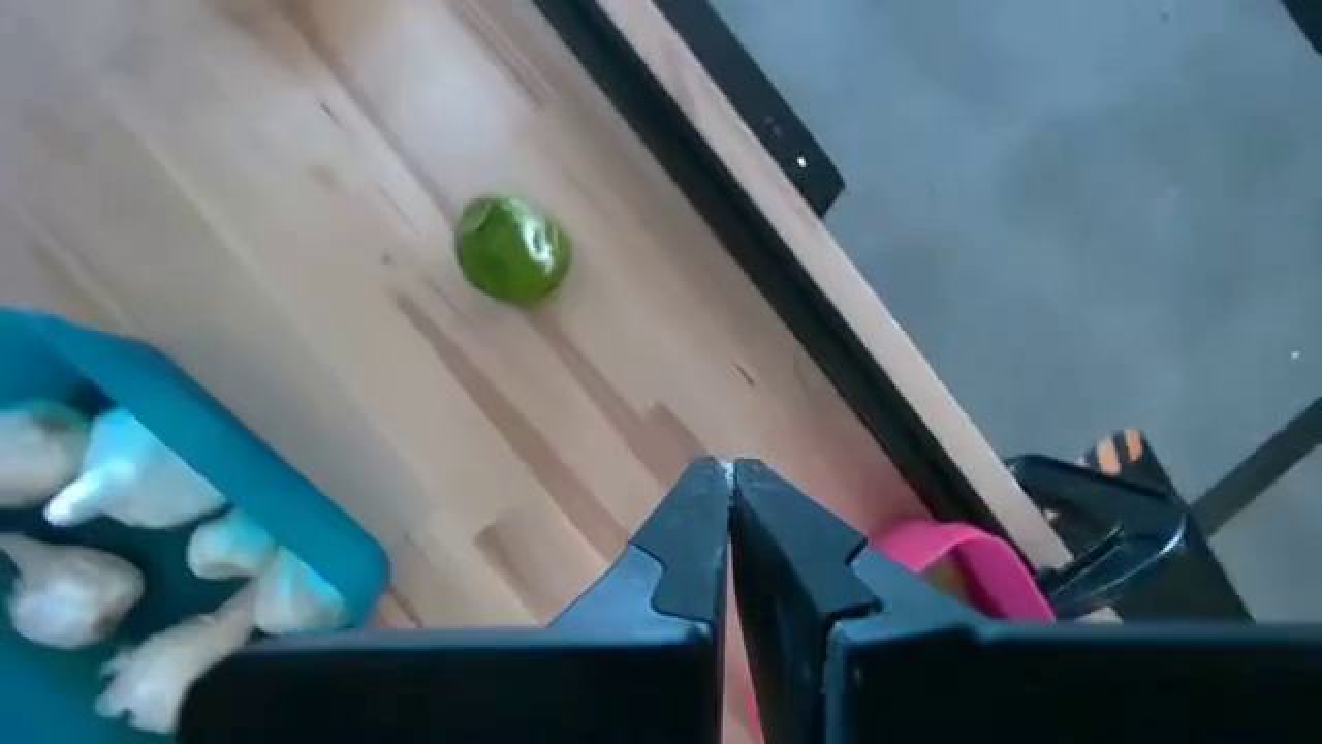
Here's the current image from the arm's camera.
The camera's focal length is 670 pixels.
- Tell me how far into the scene the green fruit sits, measured from the camera.
A. 0.466 m
B. 0.275 m
C. 0.788 m
- B.
- The green fruit less wide than 0.06 m?
A. No
B. Yes
- B.
- Tell me the distance from the viewpoint to the whitish garlic bulb at 75,596.
A. 0.167 m
B. 0.445 m
C. 0.272 m
D. 0.727 m
- C.
